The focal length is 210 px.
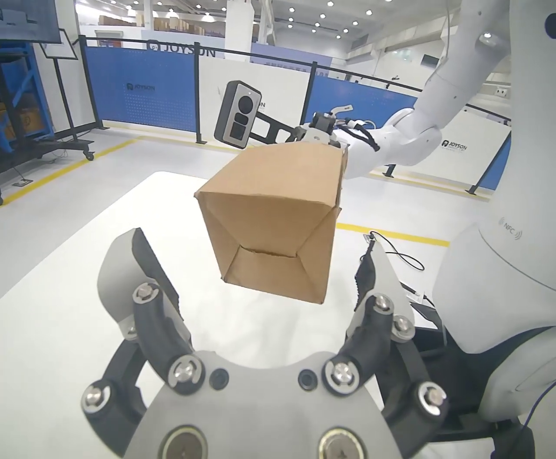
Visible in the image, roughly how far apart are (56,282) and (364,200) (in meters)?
2.487

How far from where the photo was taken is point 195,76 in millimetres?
2562

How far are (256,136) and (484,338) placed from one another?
0.463m

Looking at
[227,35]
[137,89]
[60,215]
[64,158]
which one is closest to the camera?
[60,215]

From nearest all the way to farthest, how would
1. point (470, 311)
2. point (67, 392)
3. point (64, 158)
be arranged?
point (67, 392) → point (470, 311) → point (64, 158)

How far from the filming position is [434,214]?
7.341 ft

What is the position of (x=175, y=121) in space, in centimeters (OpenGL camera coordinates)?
(-129.2, 161.1, -291.7)

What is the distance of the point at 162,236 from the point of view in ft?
1.538

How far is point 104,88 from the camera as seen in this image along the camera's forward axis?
8.833ft

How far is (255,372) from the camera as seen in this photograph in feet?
0.198

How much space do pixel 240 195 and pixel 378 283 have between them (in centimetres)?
7.5

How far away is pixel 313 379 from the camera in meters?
0.060

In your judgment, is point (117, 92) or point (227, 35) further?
point (227, 35)

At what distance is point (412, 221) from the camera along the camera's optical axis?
2066 mm

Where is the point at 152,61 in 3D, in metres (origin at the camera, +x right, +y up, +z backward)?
(-1.433, 2.178, -2.486)

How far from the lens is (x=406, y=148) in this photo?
16.20 inches

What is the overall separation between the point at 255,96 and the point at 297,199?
0.651 feet

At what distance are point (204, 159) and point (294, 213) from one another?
2.777 metres

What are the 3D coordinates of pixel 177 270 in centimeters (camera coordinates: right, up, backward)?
(-17.2, -7.1, -40.2)

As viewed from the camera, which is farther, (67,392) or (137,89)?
(137,89)

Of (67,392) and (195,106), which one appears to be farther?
(195,106)

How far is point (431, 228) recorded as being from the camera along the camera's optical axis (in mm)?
1989

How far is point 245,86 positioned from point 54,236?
161.7 centimetres
